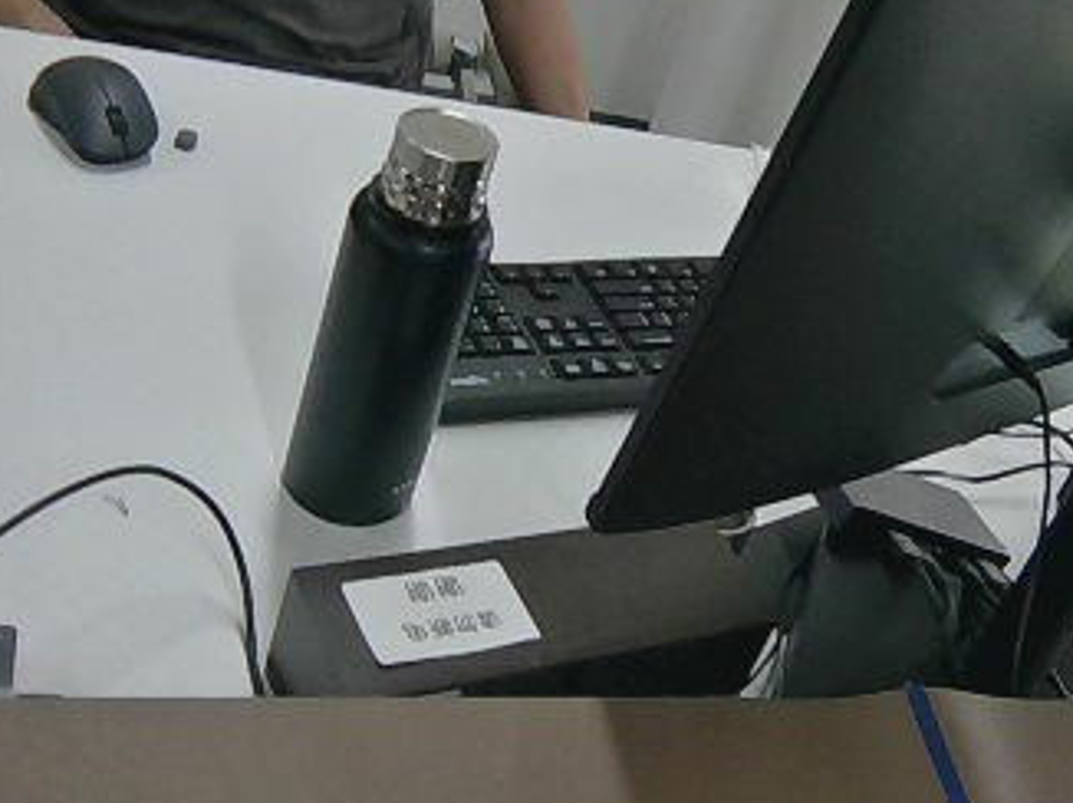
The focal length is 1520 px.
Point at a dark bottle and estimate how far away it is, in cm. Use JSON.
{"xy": [416, 245], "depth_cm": 70.4}
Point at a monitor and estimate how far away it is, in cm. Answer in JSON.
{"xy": [1068, 67], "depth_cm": 59.5}
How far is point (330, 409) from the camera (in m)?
0.762
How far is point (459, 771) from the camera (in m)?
0.575
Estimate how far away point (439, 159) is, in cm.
69.0
